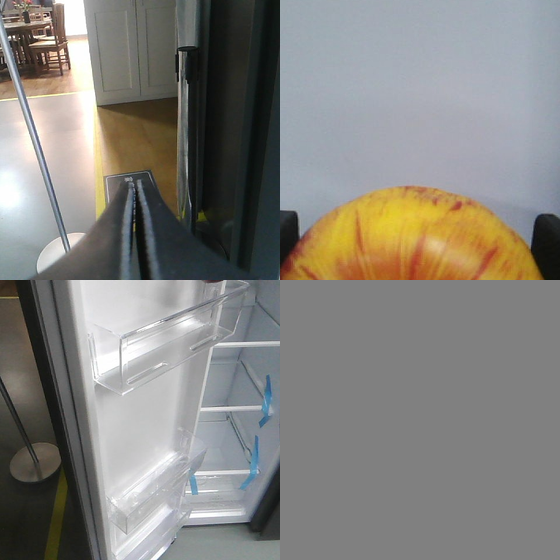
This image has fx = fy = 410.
1. How far must I translate sideways so my jaws align with the apple at [411, 277] (centimeters)?
0.2 cm to the left, roughly.
